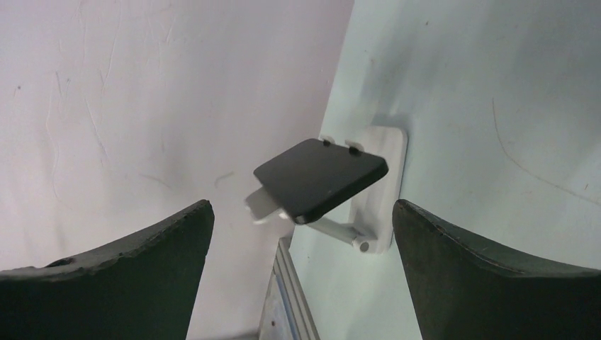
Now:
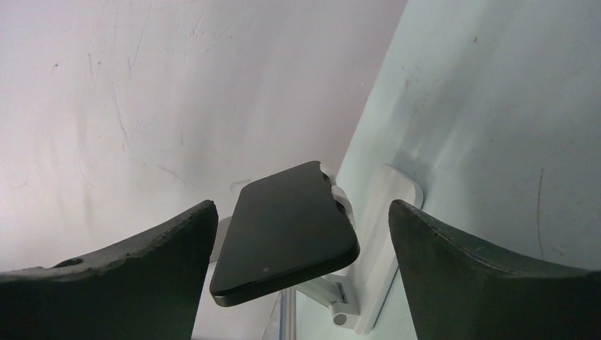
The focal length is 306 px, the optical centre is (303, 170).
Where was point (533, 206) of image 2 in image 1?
[490, 119]
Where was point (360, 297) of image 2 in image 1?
[374, 228]
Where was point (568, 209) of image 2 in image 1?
[510, 114]
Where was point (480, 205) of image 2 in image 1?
[455, 131]
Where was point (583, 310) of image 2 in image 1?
on the gripper
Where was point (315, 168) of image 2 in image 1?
[313, 140]
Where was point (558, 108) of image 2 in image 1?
[493, 60]
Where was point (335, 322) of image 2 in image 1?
[361, 250]
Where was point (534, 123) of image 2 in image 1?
[480, 72]
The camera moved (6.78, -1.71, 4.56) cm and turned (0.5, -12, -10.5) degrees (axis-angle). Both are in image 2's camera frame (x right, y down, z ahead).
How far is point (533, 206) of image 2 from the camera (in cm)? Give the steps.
Match in image 1: (490, 119)
Lens distortion: small
Corrected for the turn = (490, 119) rotated by (-0.5, 12, 10.5) degrees = (600, 161)
Disparity in x = 600 - 533 = 67 px
Pixels from centre = 600 - 303 = 297 px
Depth = (focal length · move right - pixels from centre · move ahead) / disparity = (306 · 6.78 - 297 · 4.56) / 67 = (2074.68 - 1354.32) / 67 = 720.36 / 67 = 10.8 cm
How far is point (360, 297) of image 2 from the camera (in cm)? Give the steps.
Match in image 1: (374, 228)
Lens distortion: small
Corrected for the turn = (374, 228) rotated by (-0.5, 12, 10.5) degrees = (433, 254)
Disparity in x = 433 - 360 = 73 px
Pixels from centre = 433 - 303 = 130 px
Depth = (focal length · move right - pixels from centre · move ahead) / disparity = (306 · 6.78 - 130 · 4.56) / 73 = (2074.68 - 592.8) / 73 = 1481.88 / 73 = 20.3 cm
